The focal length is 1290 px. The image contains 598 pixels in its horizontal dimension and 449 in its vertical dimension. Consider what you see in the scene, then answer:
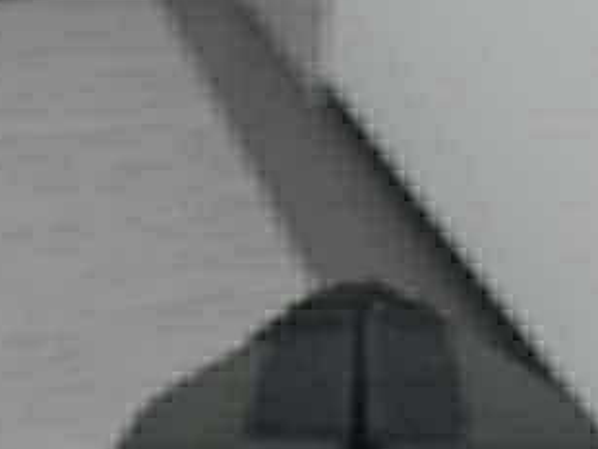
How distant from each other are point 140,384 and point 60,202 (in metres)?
0.515

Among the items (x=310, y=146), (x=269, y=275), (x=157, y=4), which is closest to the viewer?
(x=269, y=275)

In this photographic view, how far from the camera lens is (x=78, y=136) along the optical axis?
2311 mm

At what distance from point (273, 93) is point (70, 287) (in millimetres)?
798

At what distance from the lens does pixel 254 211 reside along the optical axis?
2.111 meters

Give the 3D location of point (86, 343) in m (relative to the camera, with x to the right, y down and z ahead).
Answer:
(-0.286, 0.161, 1.749)

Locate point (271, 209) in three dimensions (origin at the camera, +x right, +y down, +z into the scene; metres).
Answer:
(-0.044, -0.024, 2.125)

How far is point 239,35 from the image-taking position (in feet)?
9.150

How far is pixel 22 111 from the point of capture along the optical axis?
93.82 inches

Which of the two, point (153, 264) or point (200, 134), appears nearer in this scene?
point (153, 264)

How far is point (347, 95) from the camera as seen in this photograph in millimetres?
2319

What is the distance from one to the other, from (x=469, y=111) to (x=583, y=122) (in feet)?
1.062

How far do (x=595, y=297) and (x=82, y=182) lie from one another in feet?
3.175

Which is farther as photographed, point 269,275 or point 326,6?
point 326,6

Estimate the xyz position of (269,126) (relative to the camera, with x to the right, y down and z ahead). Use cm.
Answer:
(-5.3, -18.1, 240.1)

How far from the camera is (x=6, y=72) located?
8.325ft

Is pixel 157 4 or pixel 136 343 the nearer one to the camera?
pixel 136 343

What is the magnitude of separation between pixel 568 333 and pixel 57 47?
1.444 metres

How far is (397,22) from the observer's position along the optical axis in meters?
2.074

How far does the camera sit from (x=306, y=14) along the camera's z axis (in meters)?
2.538

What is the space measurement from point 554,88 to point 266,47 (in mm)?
1241

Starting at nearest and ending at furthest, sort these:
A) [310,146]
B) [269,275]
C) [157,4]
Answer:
[269,275]
[310,146]
[157,4]

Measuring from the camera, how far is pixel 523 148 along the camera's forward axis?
1676 millimetres
